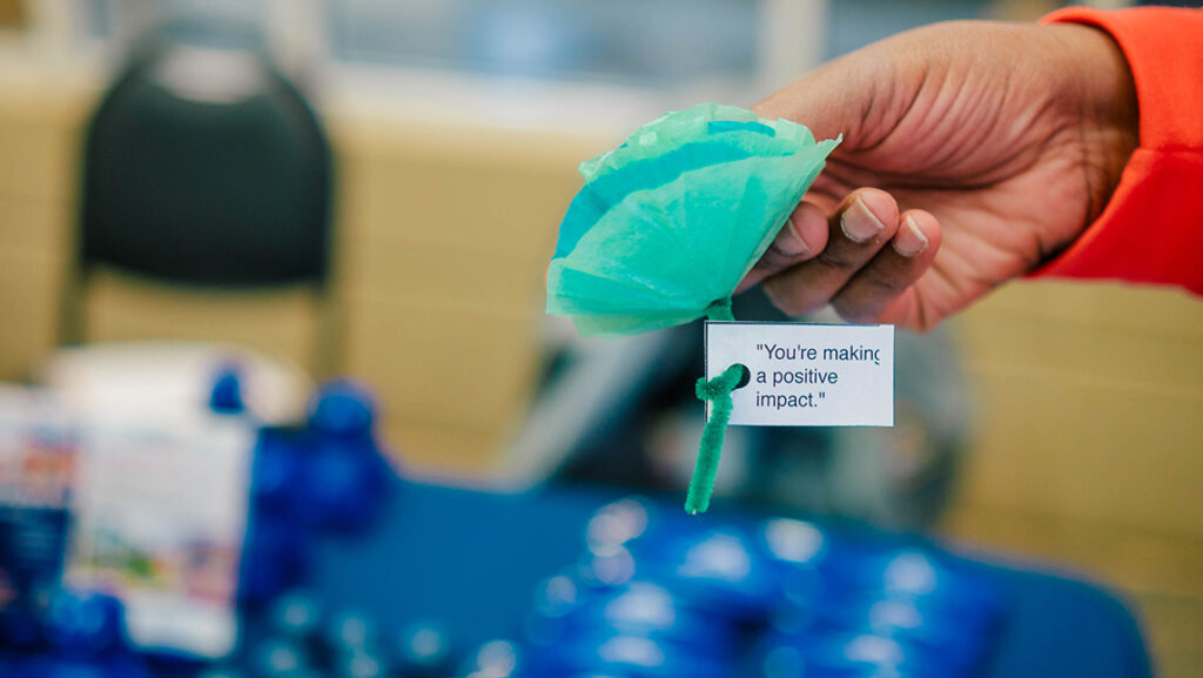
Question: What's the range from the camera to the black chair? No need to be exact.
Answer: 2.8 m

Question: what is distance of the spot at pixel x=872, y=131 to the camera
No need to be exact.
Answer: 0.8 m

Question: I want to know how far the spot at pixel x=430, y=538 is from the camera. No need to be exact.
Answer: 1.6 m

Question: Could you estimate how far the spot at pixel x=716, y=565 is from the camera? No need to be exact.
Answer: 1.5 m

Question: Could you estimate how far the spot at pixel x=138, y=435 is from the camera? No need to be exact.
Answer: 1.5 m

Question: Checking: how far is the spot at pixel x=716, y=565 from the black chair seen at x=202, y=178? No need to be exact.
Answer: 1.6 m

